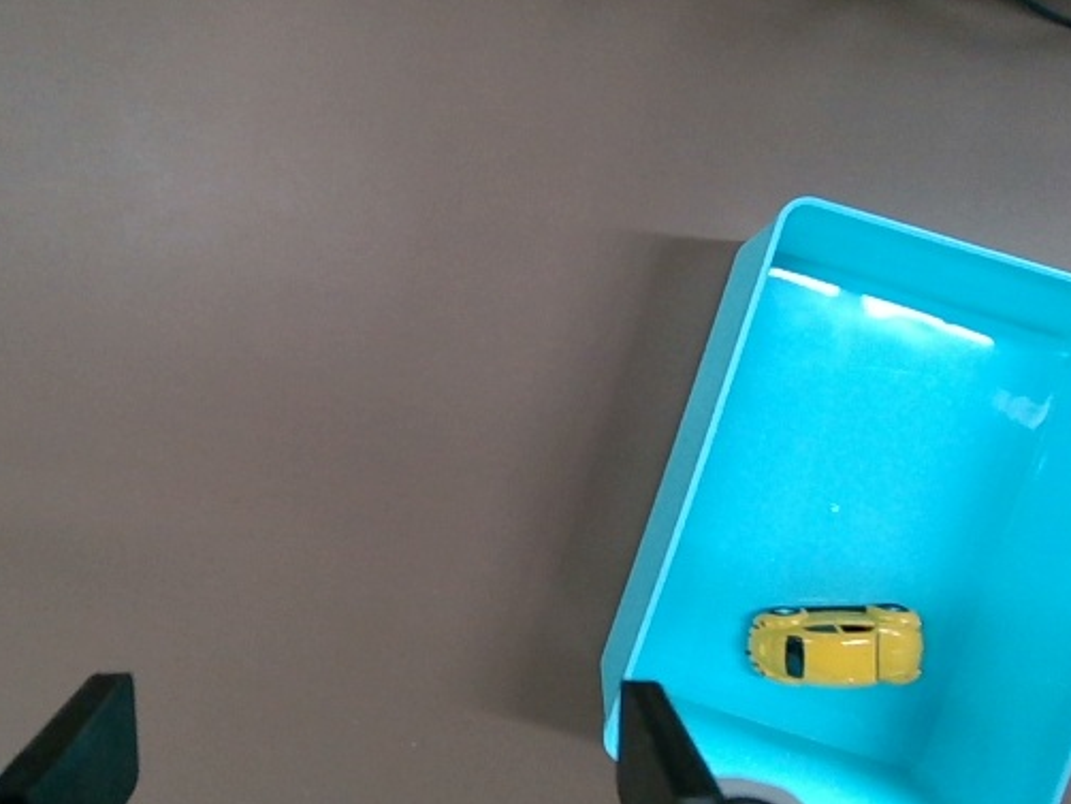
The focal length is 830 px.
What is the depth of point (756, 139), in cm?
52.2
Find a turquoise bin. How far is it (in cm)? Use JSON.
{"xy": [894, 436], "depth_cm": 52.9}
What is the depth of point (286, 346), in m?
0.551
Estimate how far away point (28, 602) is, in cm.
57.5
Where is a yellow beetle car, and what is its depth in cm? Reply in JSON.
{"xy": [862, 645], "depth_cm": 50.4}
